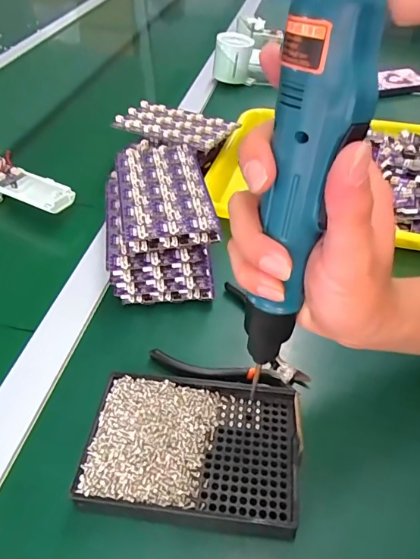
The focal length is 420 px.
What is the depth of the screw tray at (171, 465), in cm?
28.5
